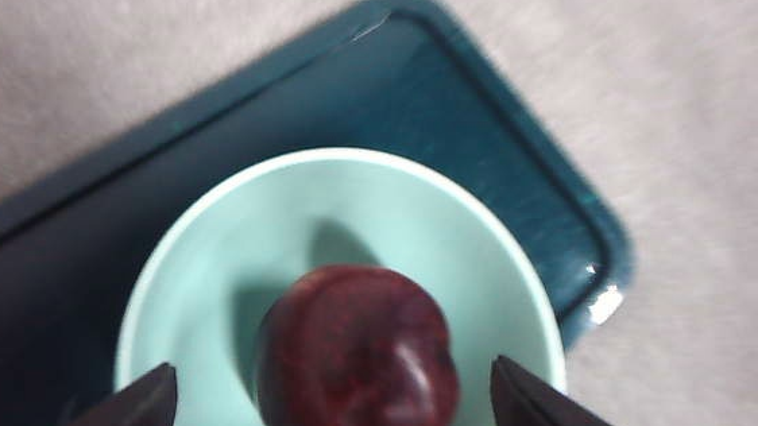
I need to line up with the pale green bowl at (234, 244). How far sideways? Left by 1.4 inches
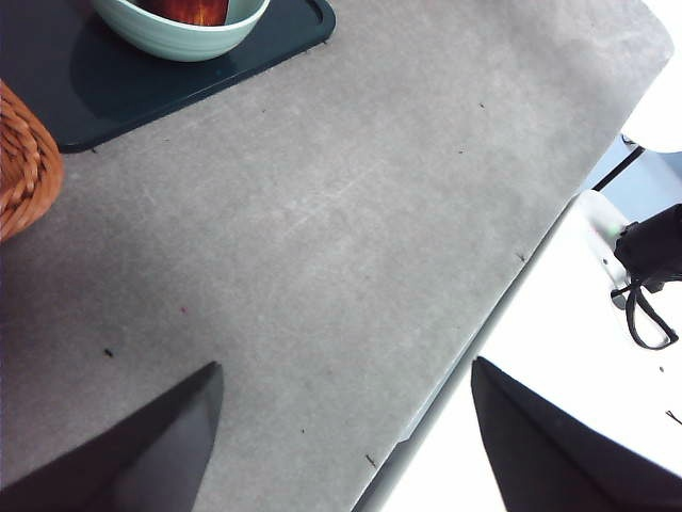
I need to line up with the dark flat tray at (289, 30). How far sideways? Left by 1.9 inches
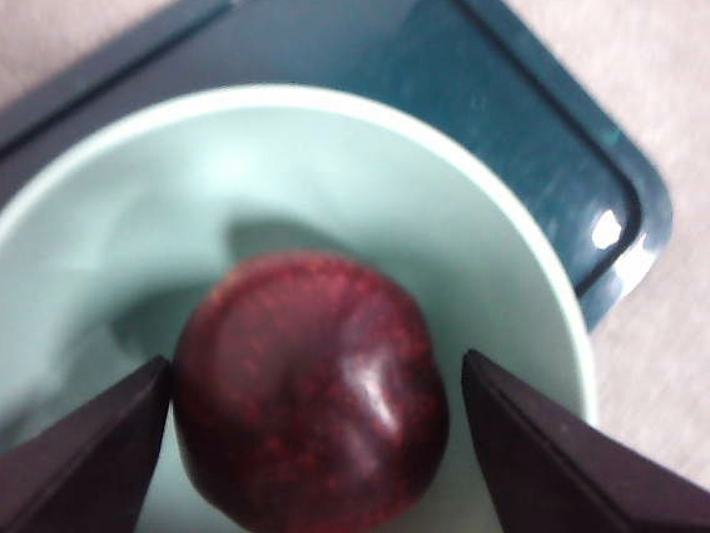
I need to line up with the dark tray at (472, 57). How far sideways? Right by 2.1 inches
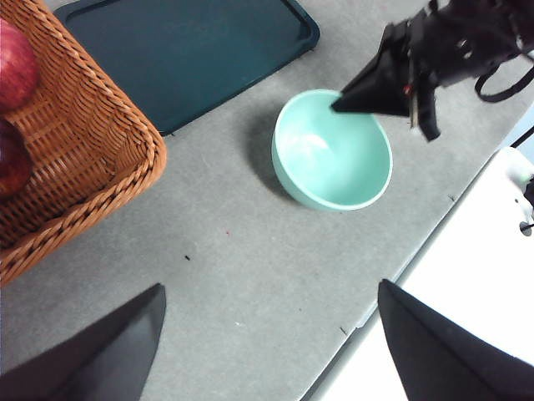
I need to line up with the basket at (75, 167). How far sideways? Left by 6.6 inches
